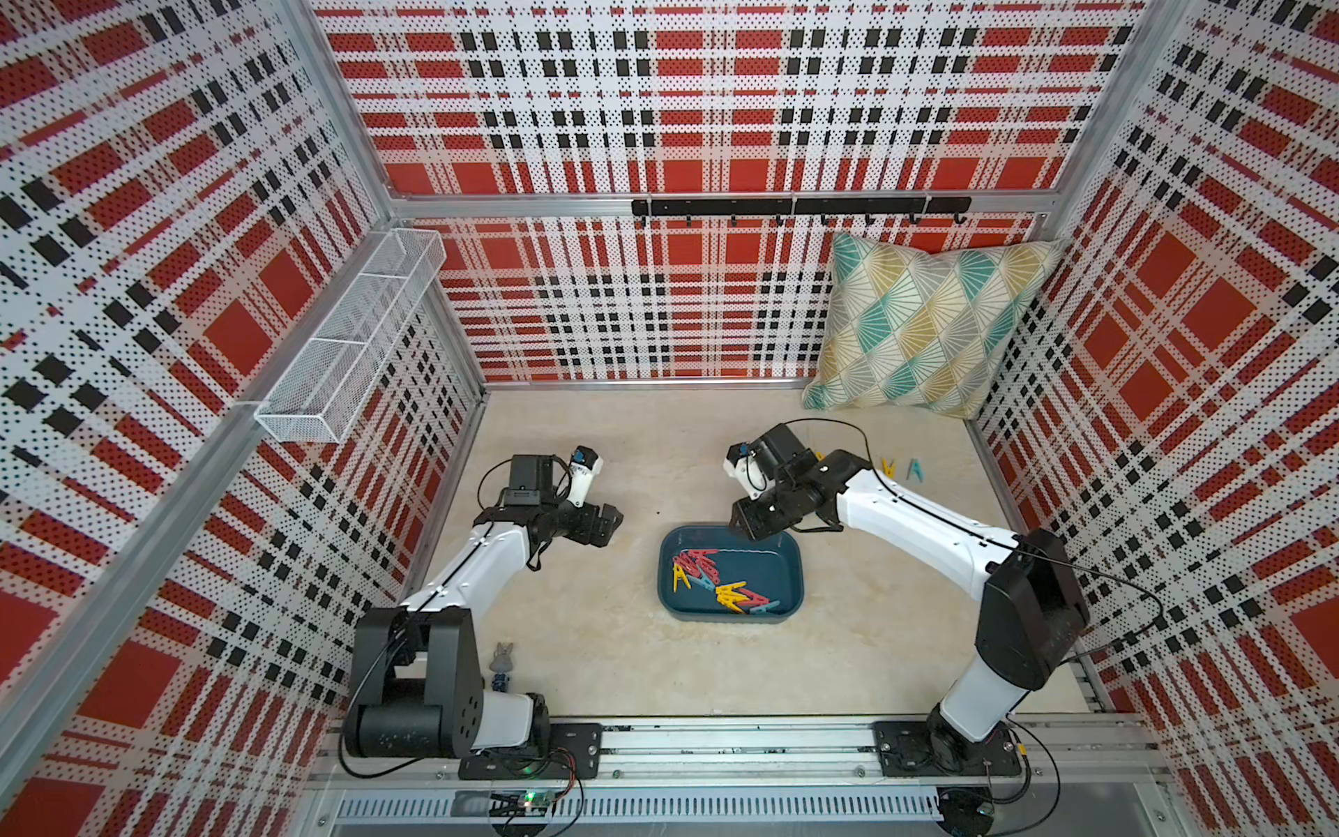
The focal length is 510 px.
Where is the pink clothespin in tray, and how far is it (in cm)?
(695, 561), 93.6 cm
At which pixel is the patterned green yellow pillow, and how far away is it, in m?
(909, 330), 0.965 m
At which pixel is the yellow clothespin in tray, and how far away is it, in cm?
(728, 595), 89.7 cm
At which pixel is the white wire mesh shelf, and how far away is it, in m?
(322, 391), 0.705 m
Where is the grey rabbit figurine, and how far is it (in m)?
(501, 662), 0.814 m
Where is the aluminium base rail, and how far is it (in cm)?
(685, 782), 73.9 cm
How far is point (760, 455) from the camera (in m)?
0.70
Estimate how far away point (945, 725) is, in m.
0.65
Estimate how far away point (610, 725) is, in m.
0.79
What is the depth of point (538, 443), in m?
1.13
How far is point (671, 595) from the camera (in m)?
0.90
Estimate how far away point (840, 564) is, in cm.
93.8
